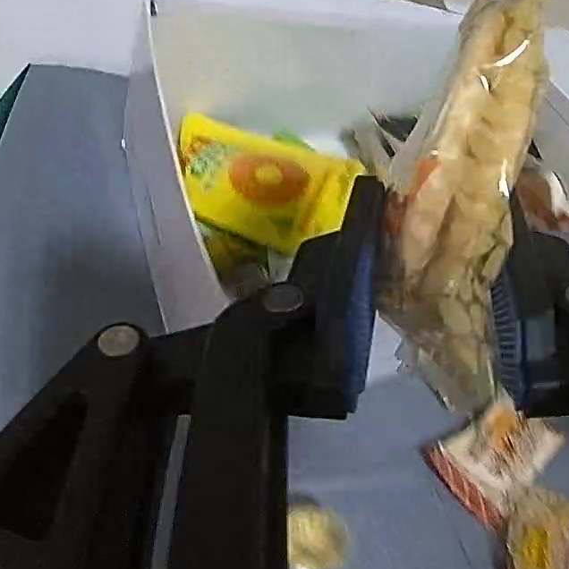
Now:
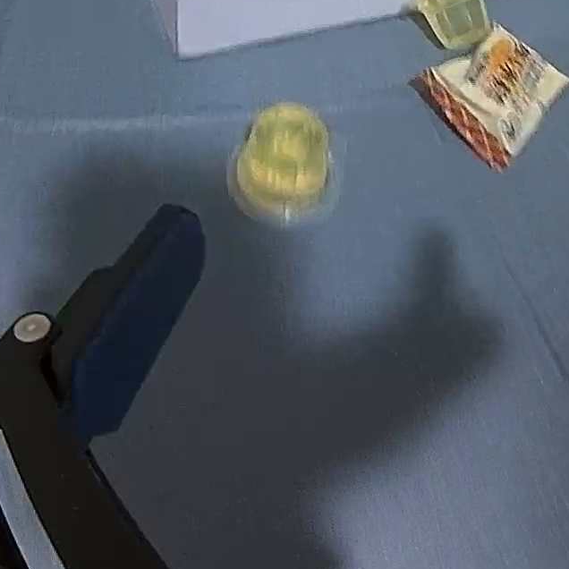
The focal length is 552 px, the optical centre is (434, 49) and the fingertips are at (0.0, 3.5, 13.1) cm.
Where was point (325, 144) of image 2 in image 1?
[341, 532]
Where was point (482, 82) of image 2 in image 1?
[484, 459]
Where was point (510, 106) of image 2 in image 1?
[508, 478]
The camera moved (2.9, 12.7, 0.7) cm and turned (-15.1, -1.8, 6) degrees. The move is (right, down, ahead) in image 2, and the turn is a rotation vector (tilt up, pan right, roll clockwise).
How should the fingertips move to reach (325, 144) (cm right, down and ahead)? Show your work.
In image 1: (341, 532)
Lens distortion: too large to triangulate
Depth by eye ≈ 21.8 cm
Right of the camera ≈ -4.4 cm
Down from the camera ≈ 3.9 cm
Offset = (right, down, depth) - fingertips = (-4.4, 3.9, 21.8) - (0.0, 3.5, 13.1) = (-4.4, 0.4, 8.7) cm
Would closing now pinch that exact spot? no
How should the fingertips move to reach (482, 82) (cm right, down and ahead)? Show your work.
In image 1: (484, 459)
Lens distortion: too large to triangulate
Depth by eye ≈ 26.8 cm
Right of the camera = (x - centre x) × depth / focal length = (482 - 434) × 26.8 / 552 = 2.3 cm
Down from the camera = (y - centre y) × depth / focal length = (82 - 49) × 26.8 / 552 = 1.6 cm
Offset = (right, down, depth) - fingertips = (2.3, 1.6, 26.8) - (0.0, 3.5, 13.1) = (2.3, -1.9, 13.7) cm
Would closing now pinch that exact spot? no
